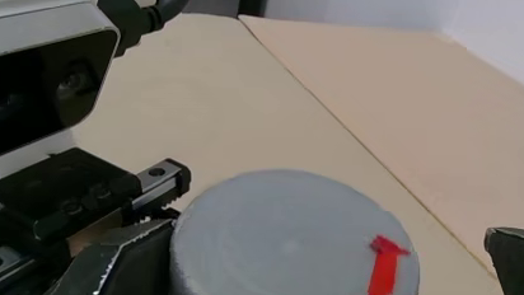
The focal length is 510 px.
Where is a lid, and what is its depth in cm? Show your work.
Position in the image: (293, 260)
Opposite edges: (172, 272), (417, 272)
Apparent size = 417 - 172 = 245 px
Actual size ≈ 4.6 cm
Depth = focal length · actual size / apparent size = 510 · 4.6 / 245 = 9.6 cm
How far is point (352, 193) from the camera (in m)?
0.105
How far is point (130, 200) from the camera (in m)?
0.153
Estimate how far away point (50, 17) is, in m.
0.114
